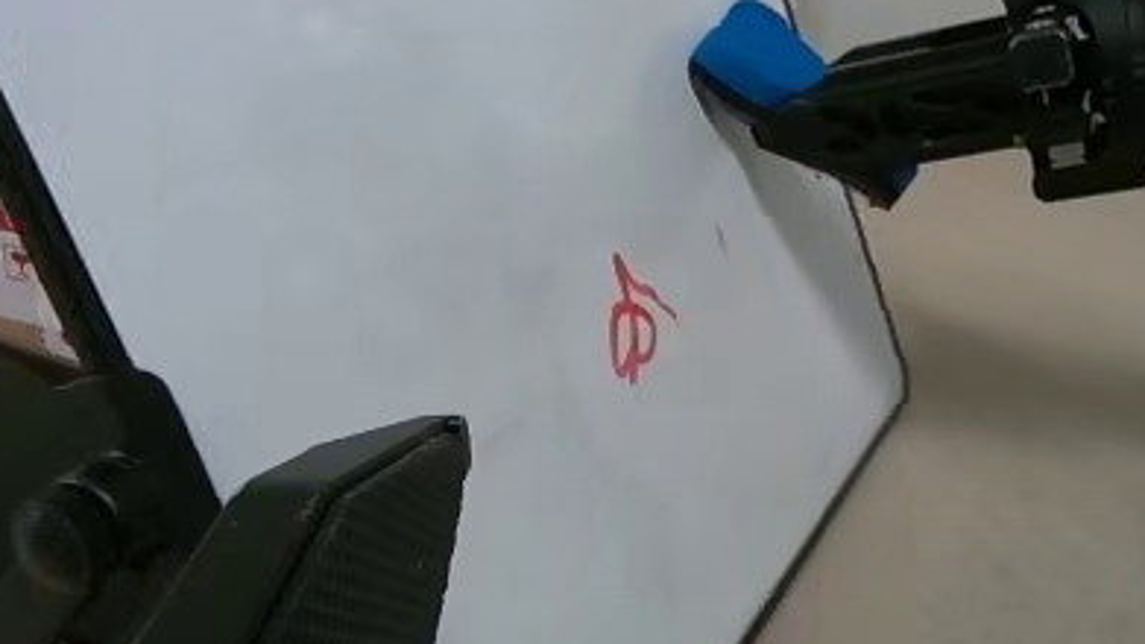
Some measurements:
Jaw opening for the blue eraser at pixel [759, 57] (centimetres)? 2.7 centimetres
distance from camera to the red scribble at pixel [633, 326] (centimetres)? I'd estimate 25.2 centimetres.
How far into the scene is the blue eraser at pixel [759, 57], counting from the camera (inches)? Estimated at 11.7 inches.
